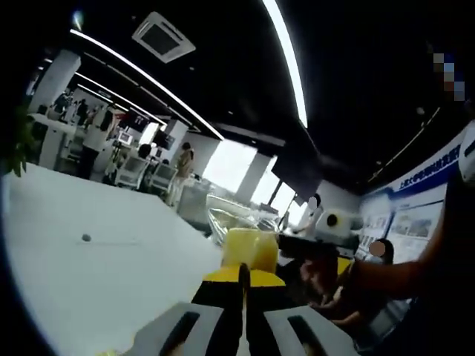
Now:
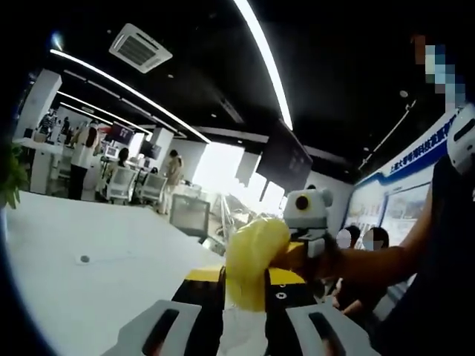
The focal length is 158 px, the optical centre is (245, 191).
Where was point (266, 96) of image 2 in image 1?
[285, 100]
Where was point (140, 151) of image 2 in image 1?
[153, 140]
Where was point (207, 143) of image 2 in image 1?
[221, 140]
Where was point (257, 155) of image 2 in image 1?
[269, 157]
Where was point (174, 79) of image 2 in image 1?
[194, 72]
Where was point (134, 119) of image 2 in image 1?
[150, 108]
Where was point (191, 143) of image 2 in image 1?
[204, 138]
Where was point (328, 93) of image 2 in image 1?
[347, 103]
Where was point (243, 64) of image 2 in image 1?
[265, 65]
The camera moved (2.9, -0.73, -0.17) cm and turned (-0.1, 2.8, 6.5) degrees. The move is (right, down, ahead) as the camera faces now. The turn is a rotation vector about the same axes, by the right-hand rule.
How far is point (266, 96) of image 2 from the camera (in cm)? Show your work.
In image 1: (285, 100)
Lens distortion: too large to triangulate
Estimated depth ≈ 241.3 cm
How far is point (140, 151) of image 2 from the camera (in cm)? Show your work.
In image 1: (153, 140)
Lens distortion: too large to triangulate
Estimated depth ≈ 274.9 cm
